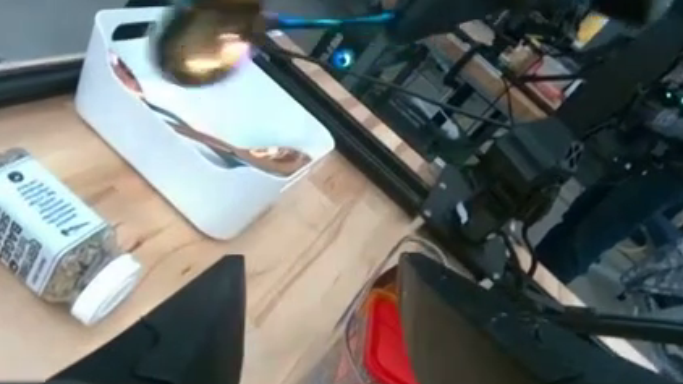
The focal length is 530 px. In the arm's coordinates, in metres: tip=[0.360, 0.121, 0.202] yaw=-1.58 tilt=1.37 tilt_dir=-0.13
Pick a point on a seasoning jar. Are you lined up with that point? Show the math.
Seasoning jar: at (16, 211)
Going straight down, the gripper lands: below the image
Gap right in the image ≈ -0.083 m
Gap up in the image ≈ 0.146 m
Image right, in the arm's axes = (cos(yaw), sin(yaw)) = (cos(-1.58), sin(-1.58)) = (-0.009, -1.000)
Image up, in the arm's axes = (-sin(yaw), cos(yaw)) = (1.000, -0.009)
Move = gap right × image right + gap up × image up = -0.083 × (-0.009, -1.000) + 0.146 × (1.000, -0.009) = (0.147, 0.082) m
Target = tip + move = (0.360, 0.121) + (0.147, 0.082) = (0.507, 0.203) m
Length of the move = √(0.147² + 0.082²) = 0.168 m
Lined up (within 0.02 m)? 0.168 ≥ 0.02, so no
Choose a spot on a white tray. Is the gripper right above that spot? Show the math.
White tray: at (243, 110)
Going straight down, the gripper lands: below the image
Gap right in the image ≈ 0.034 m
Gap up in the image ≈ 0.379 m
Image right, in the arm's axes = (cos(yaw), sin(yaw)) = (cos(-1.58), sin(-1.58)) = (-0.009, -1.000)
Image up, in the arm's axes = (-sin(yaw), cos(yaw)) = (1.000, -0.009)
Move = gap right × image right + gap up × image up = 0.034 × (-0.009, -1.000) + 0.379 × (1.000, -0.009) = (0.379, -0.037) m
Target = tip + move = (0.360, 0.121) + (0.379, -0.037) = (0.739, 0.084) m
Length of the move = √(0.379² + (-0.037)²) = 0.381 m
Lined up (within 0.02 m)? 0.381 ≥ 0.02, so no
